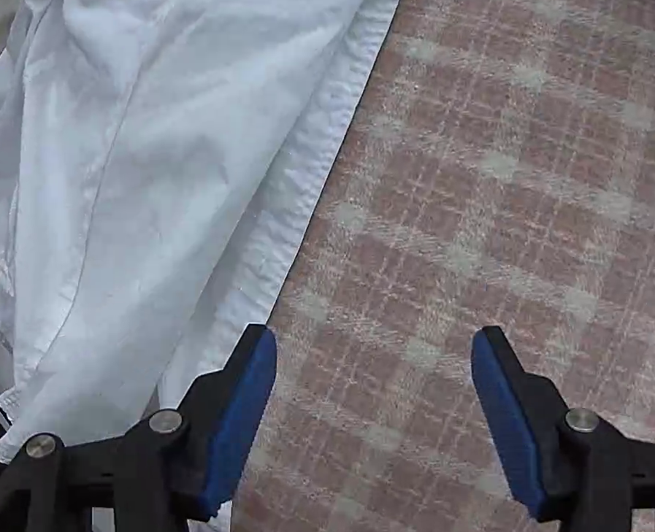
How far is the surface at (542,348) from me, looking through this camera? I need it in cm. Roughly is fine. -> Roughly 15 cm
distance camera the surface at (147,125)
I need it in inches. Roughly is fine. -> Roughly 8 in
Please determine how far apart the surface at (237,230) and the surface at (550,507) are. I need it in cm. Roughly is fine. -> Roughly 16 cm
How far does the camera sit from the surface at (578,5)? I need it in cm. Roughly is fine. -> Roughly 14 cm
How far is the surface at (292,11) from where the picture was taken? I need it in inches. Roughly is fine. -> Roughly 7 in
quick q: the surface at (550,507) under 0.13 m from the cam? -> Yes
